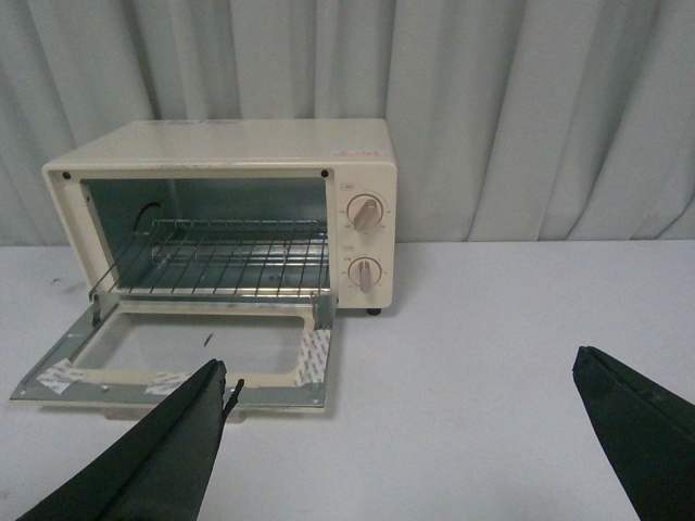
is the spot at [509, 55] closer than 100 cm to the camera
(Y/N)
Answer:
Y.
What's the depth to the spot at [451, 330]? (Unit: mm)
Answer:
~523 mm.
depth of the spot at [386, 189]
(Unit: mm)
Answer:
~429 mm.
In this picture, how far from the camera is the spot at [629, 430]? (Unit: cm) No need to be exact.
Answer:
~8 cm.
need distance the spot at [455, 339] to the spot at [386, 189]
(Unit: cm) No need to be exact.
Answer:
~20 cm.
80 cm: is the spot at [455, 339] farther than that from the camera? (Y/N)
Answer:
N.
